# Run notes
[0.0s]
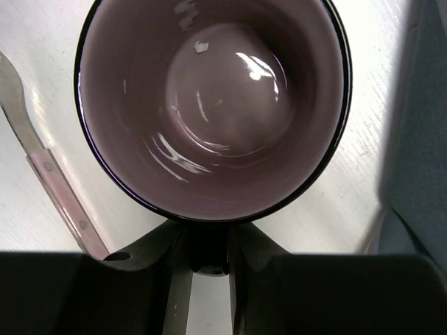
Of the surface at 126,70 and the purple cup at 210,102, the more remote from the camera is the purple cup at 210,102.
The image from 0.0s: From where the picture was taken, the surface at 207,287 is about eight inches away.
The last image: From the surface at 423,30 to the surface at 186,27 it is five inches.
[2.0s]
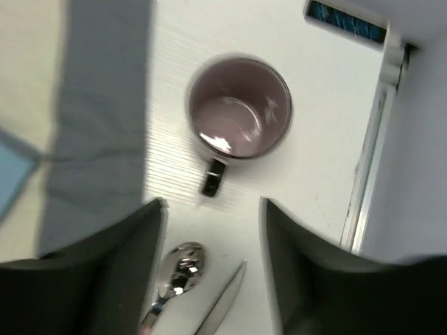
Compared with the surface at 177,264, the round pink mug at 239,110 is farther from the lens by two inches.
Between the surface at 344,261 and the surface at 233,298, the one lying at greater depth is the surface at 233,298.
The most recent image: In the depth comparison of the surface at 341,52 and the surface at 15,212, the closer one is the surface at 15,212.
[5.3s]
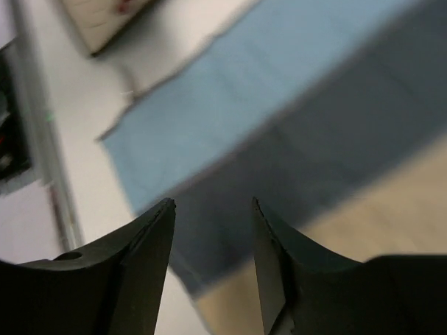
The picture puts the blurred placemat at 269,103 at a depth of twelve inches.
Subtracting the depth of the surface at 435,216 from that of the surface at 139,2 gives five inches.
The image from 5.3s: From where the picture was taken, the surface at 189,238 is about thirteen inches away.
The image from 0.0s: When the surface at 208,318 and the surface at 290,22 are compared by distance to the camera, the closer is the surface at 290,22.
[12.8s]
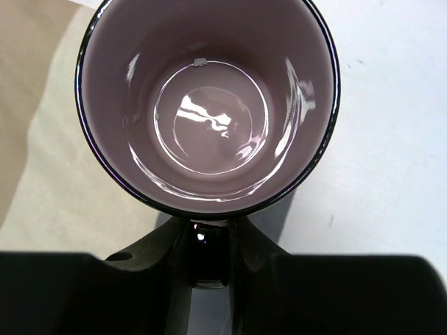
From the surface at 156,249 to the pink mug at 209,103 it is three inches.
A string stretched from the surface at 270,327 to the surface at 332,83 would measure three inches.
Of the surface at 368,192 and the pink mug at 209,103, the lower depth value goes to the pink mug at 209,103.
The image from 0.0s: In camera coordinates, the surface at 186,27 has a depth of five inches.
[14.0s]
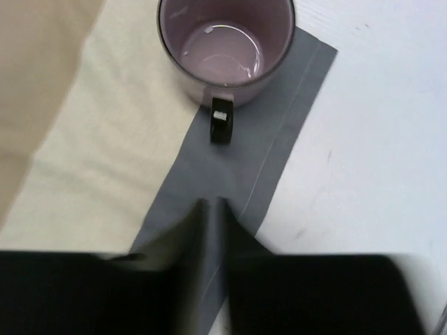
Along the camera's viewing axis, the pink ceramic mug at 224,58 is ten inches out.
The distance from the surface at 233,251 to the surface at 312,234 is eight inches.
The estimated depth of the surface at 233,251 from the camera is three inches.
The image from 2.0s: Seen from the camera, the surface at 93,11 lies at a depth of twelve inches.
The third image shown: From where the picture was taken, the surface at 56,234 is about fifteen inches away.
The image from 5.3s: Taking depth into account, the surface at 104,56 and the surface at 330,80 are twelve inches apart.
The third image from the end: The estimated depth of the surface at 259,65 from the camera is twelve inches.
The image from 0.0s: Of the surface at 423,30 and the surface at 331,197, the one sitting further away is the surface at 331,197.
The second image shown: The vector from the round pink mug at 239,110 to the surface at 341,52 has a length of six inches.
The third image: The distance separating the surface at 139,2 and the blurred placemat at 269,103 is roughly nine inches.
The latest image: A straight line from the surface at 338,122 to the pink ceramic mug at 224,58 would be five inches long.
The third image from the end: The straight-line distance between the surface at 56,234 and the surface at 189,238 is eight inches.
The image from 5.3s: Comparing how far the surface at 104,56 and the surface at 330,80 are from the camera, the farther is the surface at 104,56.
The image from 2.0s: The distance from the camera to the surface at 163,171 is twelve inches.
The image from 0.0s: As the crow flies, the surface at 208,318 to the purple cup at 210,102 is six inches.
